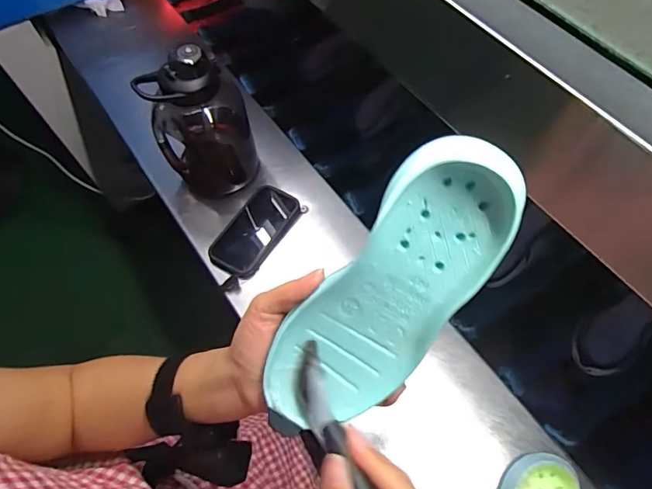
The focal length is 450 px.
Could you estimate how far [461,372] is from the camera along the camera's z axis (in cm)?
59.7

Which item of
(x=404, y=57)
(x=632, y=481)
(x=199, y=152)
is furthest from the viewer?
(x=199, y=152)

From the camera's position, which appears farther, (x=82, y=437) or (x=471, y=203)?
(x=82, y=437)

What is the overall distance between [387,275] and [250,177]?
529 millimetres

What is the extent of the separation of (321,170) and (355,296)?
1.908 feet

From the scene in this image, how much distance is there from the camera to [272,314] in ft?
1.000

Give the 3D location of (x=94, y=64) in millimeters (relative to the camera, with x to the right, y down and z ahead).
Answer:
(-470, -365, 984)

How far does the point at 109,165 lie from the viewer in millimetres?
1396

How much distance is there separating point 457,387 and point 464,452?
0.080 meters

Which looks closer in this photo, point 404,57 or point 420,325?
point 420,325

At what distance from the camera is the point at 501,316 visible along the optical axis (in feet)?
2.322

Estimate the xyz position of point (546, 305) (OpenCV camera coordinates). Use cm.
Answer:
(35.6, 9.8, 70.3)

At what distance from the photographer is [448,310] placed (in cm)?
26.8

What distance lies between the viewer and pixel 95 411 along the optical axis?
370 millimetres

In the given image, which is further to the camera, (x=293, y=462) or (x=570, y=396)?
(x=570, y=396)

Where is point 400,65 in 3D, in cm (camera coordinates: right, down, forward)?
(7.4, -17.4, 44.8)

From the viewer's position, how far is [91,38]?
3.353 feet

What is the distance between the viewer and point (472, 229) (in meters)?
0.253

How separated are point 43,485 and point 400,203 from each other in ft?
0.927

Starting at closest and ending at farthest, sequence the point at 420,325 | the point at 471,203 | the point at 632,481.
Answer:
the point at 471,203 → the point at 420,325 → the point at 632,481

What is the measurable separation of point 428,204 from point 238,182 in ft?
1.819

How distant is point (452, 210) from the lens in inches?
9.92

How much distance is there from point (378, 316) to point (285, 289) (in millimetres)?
62
